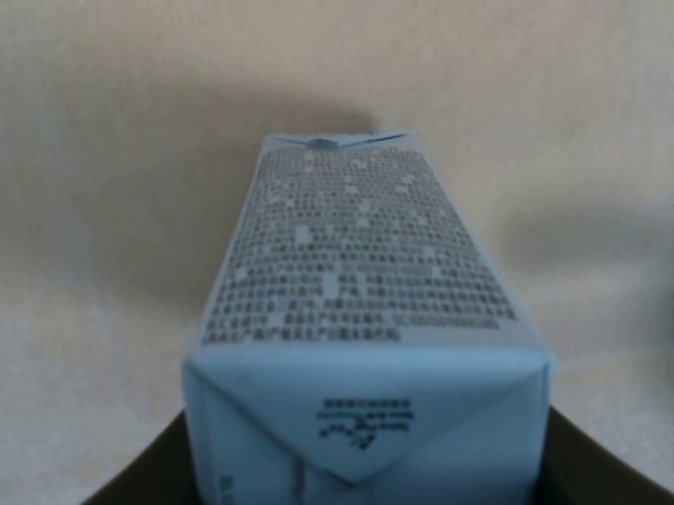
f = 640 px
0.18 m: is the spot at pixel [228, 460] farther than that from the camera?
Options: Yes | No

No

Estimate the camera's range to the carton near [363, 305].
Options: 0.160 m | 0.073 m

0.073 m

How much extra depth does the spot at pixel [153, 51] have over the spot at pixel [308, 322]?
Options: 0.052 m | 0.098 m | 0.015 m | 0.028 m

0.098 m

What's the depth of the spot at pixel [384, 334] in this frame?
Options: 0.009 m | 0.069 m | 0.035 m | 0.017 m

0.069 m

